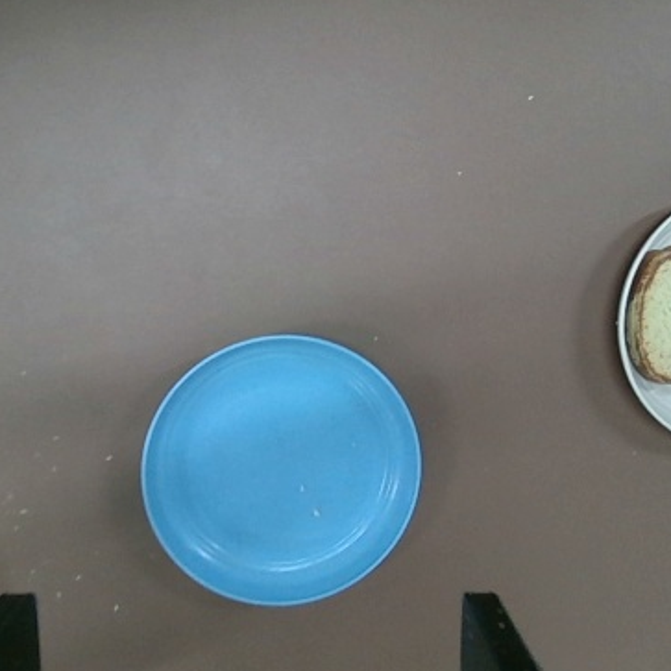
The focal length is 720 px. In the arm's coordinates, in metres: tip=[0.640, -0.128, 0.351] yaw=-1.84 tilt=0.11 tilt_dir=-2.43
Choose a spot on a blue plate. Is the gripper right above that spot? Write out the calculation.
Blue plate: pixel (281, 450)
Where the gripper would land: (237, 353)
Offset right in the image: about 0.031 m
Offset up in the image: about -0.074 m
Image right, in the arm's axes = (cos(yaw), sin(yaw)) = (cos(-1.84), sin(-1.84)) = (-0.266, -0.964)
Image up, in the arm's axes = (-sin(yaw), cos(yaw)) = (0.964, -0.266)
Move = offset right * image right + offset up * image up = 0.031 * (-0.266, -0.964) + (-0.074) * (0.964, -0.266) = (-0.080, -0.010) m
New position = tip + move = (0.640, -0.128) + (-0.080, -0.010) = (0.560, -0.138) m
Distance to move = sqrt((-0.080)^2 + (-0.010)^2) = 0.081 m
Lined up (within 0.02 m)? 0.081 >= 0.02, so no
